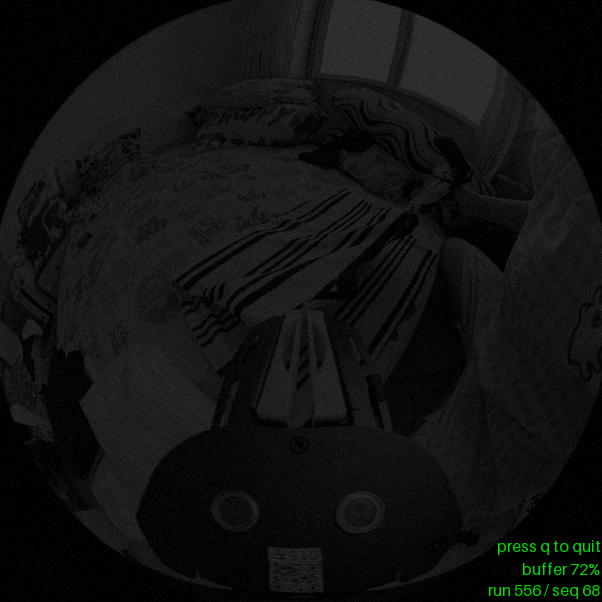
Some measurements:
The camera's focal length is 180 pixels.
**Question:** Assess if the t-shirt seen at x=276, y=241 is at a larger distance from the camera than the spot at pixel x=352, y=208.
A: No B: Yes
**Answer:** A: No

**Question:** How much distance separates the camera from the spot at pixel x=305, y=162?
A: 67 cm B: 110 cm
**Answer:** A: 67 cm

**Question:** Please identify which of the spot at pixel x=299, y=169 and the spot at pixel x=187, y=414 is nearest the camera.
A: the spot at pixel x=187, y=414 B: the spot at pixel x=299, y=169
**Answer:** A: the spot at pixel x=187, y=414

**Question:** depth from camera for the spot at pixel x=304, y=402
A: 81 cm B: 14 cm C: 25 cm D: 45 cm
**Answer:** C: 25 cm

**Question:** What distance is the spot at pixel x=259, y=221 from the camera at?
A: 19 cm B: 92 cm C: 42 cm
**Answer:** C: 42 cm

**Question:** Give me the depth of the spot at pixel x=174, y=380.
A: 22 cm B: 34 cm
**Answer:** A: 22 cm

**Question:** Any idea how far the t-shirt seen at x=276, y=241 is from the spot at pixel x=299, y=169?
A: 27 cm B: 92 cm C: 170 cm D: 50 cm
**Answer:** D: 50 cm

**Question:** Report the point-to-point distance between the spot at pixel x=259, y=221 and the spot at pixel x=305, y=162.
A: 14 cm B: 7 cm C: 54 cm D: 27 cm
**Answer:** C: 54 cm

